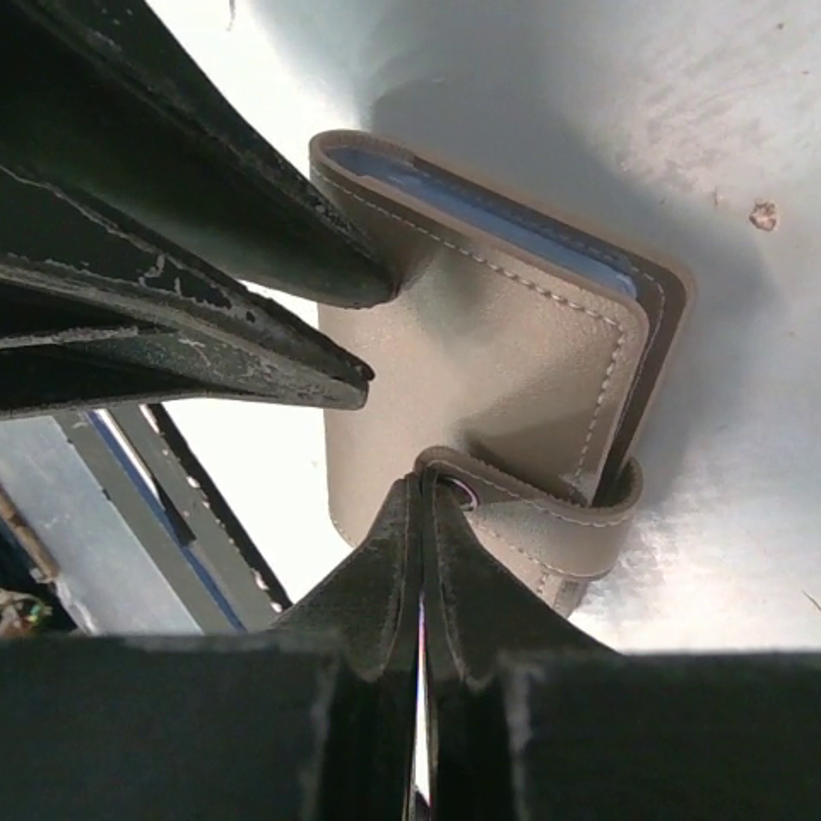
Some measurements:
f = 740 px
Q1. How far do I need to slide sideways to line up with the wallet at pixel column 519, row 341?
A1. 1.6cm right, approximately.

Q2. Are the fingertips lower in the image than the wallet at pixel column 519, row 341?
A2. Yes.

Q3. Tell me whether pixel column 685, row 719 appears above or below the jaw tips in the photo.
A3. In the photo, pixel column 685, row 719 is below the jaw tips.

